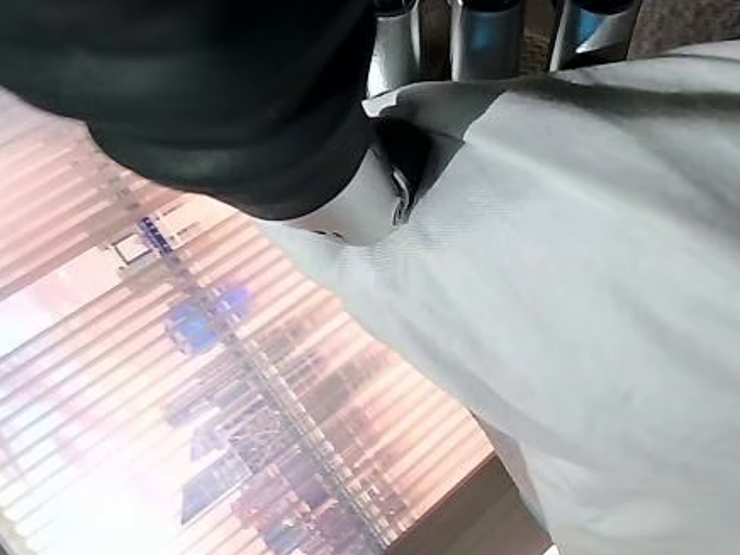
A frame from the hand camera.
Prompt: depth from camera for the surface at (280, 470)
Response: That's 1171 mm.

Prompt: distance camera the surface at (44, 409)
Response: The camera is 1063 mm from the surface at (44, 409).

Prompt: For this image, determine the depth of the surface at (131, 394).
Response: I'd say 1106 mm.

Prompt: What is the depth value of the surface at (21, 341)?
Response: 1043 mm from the camera.

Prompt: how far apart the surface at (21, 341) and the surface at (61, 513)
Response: Looks like 334 mm.

